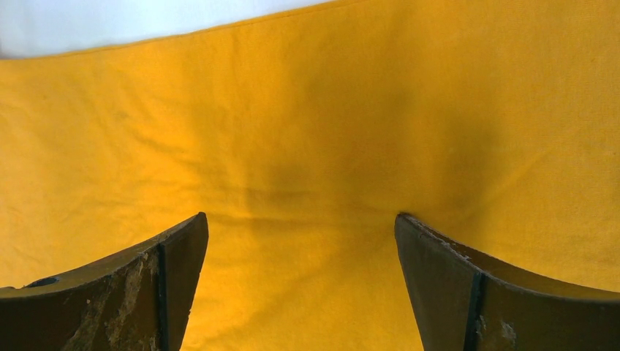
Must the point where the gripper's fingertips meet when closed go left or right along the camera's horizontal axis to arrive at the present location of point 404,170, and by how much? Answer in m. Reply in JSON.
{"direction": "right", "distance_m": 0.048}

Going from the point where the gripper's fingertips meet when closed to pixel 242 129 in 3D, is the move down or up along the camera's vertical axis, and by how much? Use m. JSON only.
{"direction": "up", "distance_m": 0.047}

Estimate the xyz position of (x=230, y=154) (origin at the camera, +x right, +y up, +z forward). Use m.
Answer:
(-0.045, 0.013, 0.179)

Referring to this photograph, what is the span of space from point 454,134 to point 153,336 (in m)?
0.136

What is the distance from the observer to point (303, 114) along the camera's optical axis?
0.159 m

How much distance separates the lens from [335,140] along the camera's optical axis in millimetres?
156

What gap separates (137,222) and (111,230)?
2.9 centimetres

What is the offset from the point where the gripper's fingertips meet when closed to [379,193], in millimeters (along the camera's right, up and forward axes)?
(37, 13, 4)

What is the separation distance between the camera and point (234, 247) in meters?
0.189

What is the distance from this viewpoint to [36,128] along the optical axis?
0.236 meters

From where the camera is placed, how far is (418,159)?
14.4cm

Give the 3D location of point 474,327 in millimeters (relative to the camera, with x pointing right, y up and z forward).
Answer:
(43, -39, 81)

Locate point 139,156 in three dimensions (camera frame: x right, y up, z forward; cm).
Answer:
(-11.1, 1.4, 20.4)

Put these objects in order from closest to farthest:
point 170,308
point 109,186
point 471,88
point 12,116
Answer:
1. point 170,308
2. point 471,88
3. point 109,186
4. point 12,116

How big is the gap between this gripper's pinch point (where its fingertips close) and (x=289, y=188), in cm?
2.6

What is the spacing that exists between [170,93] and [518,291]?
19.0 cm

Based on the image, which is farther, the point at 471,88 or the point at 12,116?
the point at 12,116

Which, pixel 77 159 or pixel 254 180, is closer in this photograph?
pixel 254 180

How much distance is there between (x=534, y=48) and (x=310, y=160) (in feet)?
0.343

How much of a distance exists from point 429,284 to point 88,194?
23.6cm

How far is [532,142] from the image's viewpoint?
0.127m

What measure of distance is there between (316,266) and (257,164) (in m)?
0.064

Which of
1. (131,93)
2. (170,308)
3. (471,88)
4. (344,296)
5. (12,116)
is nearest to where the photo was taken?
(170,308)

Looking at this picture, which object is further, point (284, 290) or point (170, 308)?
point (284, 290)

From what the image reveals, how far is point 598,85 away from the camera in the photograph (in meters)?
0.116

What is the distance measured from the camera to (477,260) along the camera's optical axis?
0.300ft

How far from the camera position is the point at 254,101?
0.549 ft
